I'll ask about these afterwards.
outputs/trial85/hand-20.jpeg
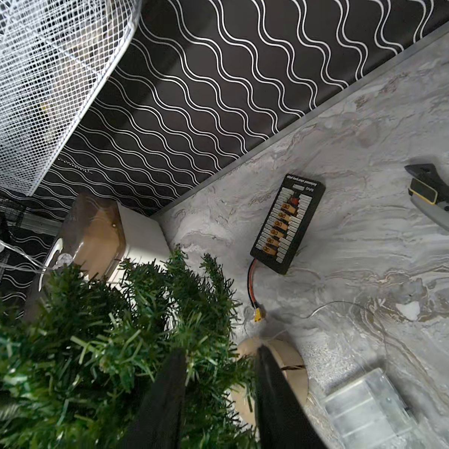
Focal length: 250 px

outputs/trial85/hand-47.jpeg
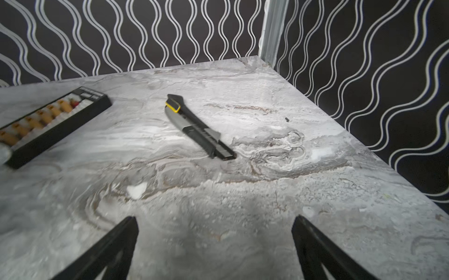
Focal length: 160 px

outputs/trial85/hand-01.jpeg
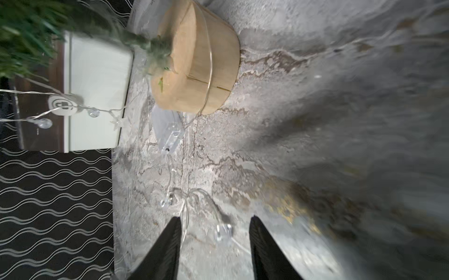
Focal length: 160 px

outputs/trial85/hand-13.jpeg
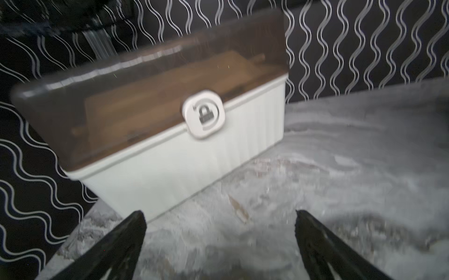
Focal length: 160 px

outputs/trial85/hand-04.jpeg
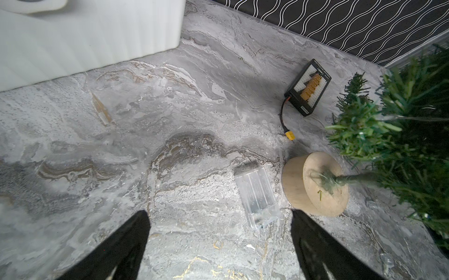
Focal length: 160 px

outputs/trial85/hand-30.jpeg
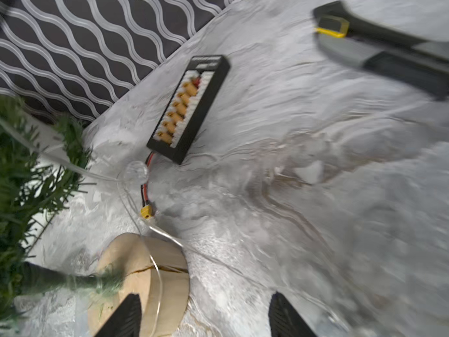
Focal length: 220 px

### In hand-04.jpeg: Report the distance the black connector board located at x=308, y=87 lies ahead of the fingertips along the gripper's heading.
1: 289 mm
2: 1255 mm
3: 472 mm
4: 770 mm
1

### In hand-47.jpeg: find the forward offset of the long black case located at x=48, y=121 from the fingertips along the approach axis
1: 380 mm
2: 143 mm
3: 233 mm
2

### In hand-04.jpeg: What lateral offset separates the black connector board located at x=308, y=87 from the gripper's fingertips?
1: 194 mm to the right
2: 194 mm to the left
1

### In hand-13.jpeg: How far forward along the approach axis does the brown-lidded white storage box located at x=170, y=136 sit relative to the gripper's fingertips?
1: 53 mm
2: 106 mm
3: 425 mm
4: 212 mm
2

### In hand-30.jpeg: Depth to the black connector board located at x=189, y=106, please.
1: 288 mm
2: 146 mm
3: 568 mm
1

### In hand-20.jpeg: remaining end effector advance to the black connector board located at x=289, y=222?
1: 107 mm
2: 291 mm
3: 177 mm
2

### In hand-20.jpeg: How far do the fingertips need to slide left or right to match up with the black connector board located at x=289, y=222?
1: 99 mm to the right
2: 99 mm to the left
1

